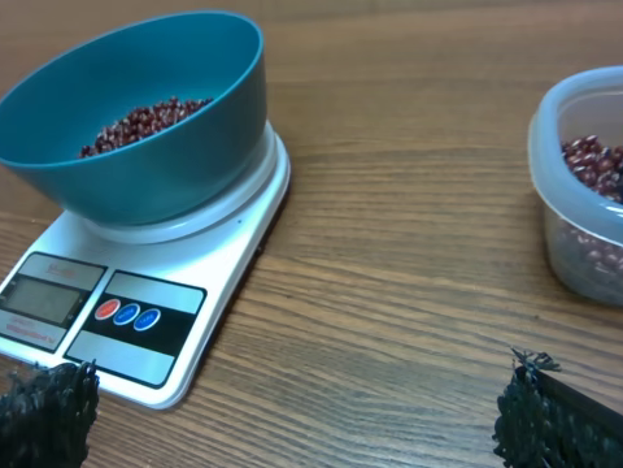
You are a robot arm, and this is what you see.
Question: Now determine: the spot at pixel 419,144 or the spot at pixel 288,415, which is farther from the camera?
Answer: spot at pixel 419,144

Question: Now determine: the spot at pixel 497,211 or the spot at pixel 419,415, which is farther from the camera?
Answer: spot at pixel 497,211

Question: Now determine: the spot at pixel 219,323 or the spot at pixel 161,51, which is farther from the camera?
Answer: spot at pixel 161,51

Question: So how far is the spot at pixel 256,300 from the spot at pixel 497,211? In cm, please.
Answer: 15.7

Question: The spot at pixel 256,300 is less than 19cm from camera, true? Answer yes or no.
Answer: no

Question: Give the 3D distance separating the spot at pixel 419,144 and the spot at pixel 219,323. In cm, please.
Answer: 19.5

